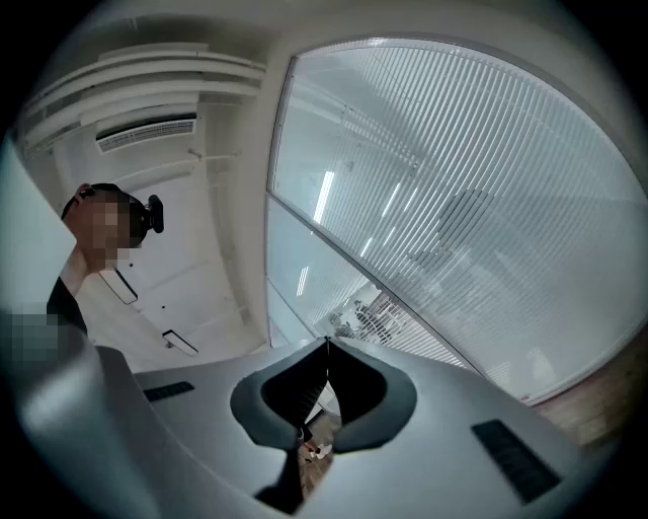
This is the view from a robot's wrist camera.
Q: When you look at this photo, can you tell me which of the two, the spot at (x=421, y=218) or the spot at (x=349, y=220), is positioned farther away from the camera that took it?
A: the spot at (x=349, y=220)
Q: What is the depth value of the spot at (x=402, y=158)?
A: approx. 48.8 cm
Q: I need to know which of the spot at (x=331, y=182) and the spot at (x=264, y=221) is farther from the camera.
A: the spot at (x=264, y=221)
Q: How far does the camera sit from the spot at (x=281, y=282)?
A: approx. 159.3 cm
